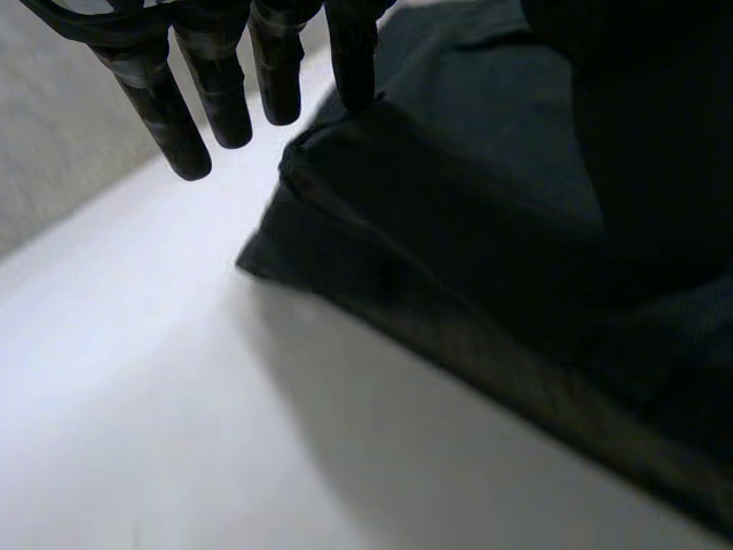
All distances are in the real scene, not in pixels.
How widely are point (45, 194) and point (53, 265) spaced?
17.9cm

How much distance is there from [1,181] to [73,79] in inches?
5.54

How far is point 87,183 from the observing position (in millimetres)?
547

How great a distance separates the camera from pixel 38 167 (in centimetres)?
51.5

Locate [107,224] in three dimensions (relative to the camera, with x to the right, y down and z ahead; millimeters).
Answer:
(-249, -52, 426)

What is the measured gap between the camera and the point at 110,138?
0.54 meters

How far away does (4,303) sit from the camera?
379mm

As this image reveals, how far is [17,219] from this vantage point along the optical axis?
522 millimetres

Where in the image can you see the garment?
(481,228)

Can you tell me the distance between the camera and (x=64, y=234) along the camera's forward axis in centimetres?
47.9

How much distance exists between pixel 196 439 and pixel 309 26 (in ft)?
1.92

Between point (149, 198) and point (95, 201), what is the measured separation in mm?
171

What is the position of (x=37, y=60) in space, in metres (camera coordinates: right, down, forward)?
(-0.358, -0.237, 0.483)

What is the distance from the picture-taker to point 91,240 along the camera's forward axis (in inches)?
16.09

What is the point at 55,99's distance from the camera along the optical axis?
0.50 metres
